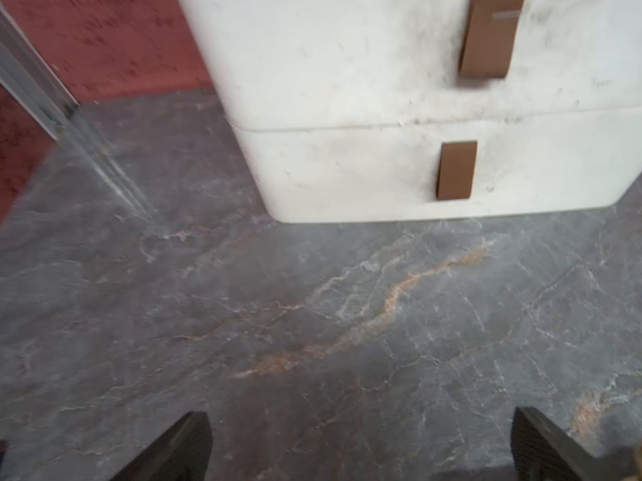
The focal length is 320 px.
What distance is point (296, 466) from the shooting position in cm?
15.4

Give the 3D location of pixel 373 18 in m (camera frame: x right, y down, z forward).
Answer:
(0.023, -0.088, 0.132)

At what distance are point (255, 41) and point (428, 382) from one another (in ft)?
0.584

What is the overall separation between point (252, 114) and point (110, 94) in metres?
0.346

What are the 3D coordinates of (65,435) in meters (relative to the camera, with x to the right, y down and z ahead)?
(-0.133, 0.097, 0.183)

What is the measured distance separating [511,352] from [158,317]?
215mm

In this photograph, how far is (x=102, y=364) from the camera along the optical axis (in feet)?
0.668

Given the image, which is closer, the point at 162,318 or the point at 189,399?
the point at 189,399

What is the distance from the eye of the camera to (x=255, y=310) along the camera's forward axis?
206mm

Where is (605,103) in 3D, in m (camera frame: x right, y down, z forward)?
(0.148, -0.067, 0.147)

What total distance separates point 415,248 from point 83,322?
22.1 centimetres

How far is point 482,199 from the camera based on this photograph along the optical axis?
205 millimetres

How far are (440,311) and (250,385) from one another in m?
0.117

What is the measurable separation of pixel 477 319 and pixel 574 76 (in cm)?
12.8

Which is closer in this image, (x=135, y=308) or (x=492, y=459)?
(x=492, y=459)

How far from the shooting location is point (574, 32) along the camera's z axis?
12.5cm

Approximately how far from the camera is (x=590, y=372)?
0.492 feet

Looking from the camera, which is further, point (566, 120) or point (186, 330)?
point (186, 330)

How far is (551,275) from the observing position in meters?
0.183

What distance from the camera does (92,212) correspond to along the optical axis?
11.18 inches

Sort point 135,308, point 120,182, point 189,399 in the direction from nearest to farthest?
1. point 189,399
2. point 135,308
3. point 120,182

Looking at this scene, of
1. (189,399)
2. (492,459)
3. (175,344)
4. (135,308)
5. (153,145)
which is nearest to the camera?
(492,459)

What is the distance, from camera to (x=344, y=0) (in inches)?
5.10
